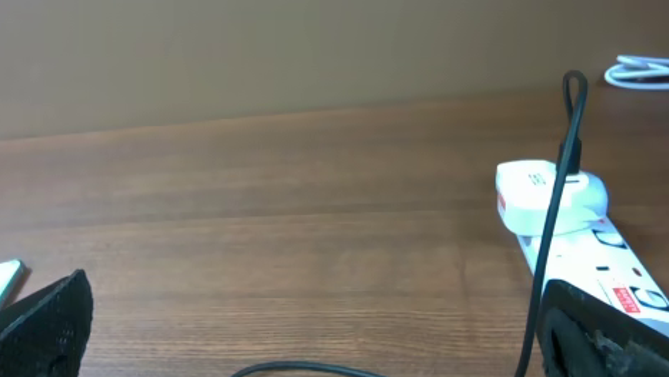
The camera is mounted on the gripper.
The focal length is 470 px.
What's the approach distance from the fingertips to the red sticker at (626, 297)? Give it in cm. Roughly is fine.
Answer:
Around 14 centimetres to go.
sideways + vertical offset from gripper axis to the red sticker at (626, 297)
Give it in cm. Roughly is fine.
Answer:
Move the gripper 18 centimetres right and 13 centimetres down.
